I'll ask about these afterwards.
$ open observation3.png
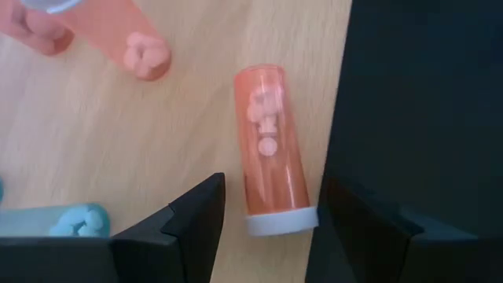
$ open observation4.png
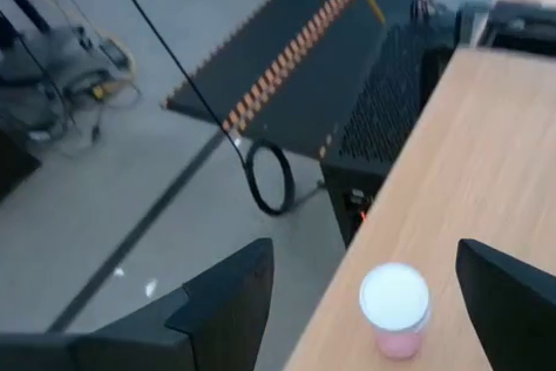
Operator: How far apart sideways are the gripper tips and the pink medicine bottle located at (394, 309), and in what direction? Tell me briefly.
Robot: About 0.6 inches to the right.
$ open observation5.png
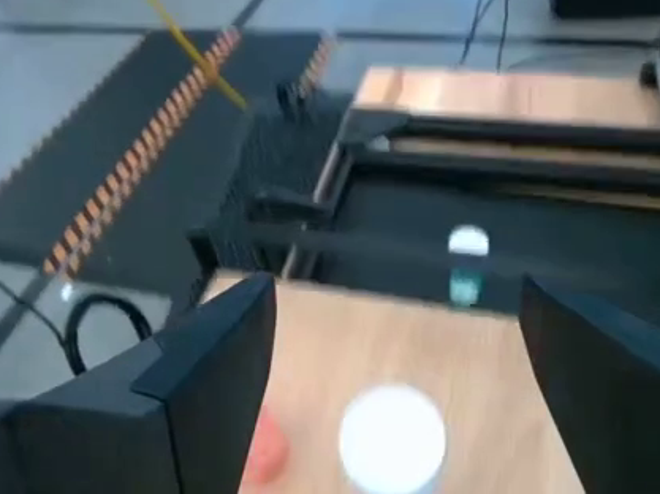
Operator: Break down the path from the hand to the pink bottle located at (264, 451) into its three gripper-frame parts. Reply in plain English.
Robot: 1.5 inches to the left, 3.3 inches down and 1.7 inches forward, relative to the hand.
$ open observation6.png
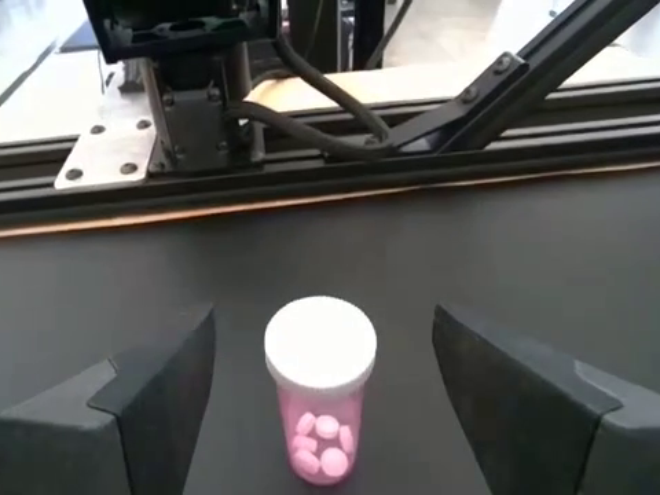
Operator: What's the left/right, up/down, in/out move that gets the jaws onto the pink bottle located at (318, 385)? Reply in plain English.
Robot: Estimate: 0.1 inches to the left, 0.2 inches down and 0.6 inches back.
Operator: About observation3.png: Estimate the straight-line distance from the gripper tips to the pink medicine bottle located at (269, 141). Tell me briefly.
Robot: About 0.8 inches.
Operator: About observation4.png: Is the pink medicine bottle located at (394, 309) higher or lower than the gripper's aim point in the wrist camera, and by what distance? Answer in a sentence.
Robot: Moving 1.3 inches down aligns it.
